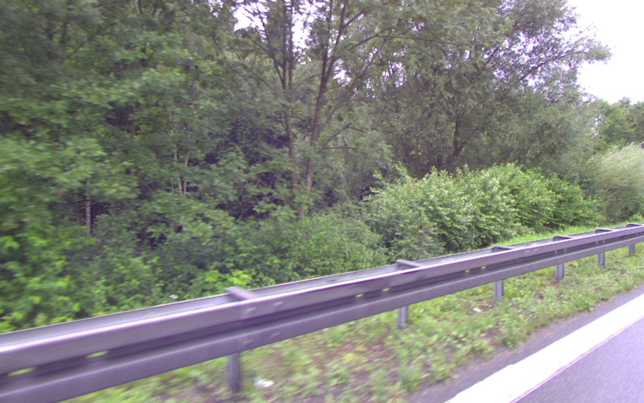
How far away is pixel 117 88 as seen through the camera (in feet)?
24.0

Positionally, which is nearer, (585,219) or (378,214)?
(378,214)

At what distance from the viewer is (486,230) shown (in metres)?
16.0

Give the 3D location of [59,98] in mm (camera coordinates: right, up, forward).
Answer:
(-4235, 1593, 7233)

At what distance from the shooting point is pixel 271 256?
980 cm

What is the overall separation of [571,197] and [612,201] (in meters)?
8.09

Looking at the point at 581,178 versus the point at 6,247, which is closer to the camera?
the point at 6,247

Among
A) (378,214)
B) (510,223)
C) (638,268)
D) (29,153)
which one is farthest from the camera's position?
(510,223)

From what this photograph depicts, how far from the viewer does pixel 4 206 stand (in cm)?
622

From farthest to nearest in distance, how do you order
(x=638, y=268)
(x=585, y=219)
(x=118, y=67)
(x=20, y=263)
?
(x=585, y=219) > (x=118, y=67) > (x=638, y=268) > (x=20, y=263)

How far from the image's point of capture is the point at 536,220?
61.6 feet

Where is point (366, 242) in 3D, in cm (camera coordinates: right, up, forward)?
(108, -99, 1211)

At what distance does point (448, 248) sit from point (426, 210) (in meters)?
1.85

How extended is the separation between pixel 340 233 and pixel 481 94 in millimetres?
15010

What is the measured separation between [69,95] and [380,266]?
897 centimetres

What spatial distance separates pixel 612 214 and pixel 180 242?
85.9 ft

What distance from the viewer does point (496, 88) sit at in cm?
2264

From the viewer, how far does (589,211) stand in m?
22.3

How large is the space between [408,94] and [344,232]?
59.6ft

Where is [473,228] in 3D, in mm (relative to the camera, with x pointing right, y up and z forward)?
(4850, -831, 15983)

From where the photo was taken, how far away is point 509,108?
21173mm

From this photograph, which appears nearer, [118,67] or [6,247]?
[6,247]

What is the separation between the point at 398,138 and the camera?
23818mm
